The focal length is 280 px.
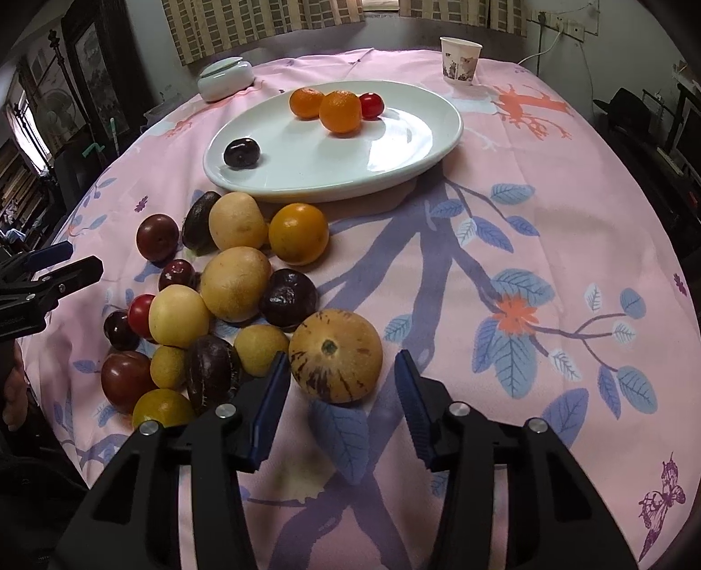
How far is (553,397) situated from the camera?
10.2 cm

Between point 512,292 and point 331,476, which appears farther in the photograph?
point 512,292

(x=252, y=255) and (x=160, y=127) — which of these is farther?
(x=160, y=127)

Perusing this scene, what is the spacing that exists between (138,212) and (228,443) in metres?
0.322

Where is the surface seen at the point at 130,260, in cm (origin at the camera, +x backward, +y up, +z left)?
(-20.5, 2.5, 21.5)

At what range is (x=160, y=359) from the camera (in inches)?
4.86

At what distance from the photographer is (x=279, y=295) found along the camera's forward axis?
0.456 ft

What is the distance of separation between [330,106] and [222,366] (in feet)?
0.797

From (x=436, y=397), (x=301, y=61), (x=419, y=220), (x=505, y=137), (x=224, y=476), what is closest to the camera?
(x=224, y=476)

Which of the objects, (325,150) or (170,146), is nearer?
(325,150)

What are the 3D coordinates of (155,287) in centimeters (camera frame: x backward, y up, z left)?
(-17.9, -0.2, 15.5)

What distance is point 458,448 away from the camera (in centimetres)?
6.1

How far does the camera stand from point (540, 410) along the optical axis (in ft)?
0.329

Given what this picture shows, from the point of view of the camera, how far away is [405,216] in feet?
0.608

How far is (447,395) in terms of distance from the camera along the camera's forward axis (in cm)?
8.3

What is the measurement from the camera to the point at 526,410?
10.3cm

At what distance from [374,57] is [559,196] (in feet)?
1.815

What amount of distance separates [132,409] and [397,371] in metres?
0.147

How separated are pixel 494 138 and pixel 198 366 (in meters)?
0.316

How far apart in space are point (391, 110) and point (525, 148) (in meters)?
0.157

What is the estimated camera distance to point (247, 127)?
0.274 meters

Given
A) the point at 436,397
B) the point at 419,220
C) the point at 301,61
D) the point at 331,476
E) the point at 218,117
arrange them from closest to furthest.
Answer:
the point at 436,397, the point at 331,476, the point at 419,220, the point at 218,117, the point at 301,61

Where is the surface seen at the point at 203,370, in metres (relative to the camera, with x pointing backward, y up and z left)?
(-0.108, -0.039, 0.066)
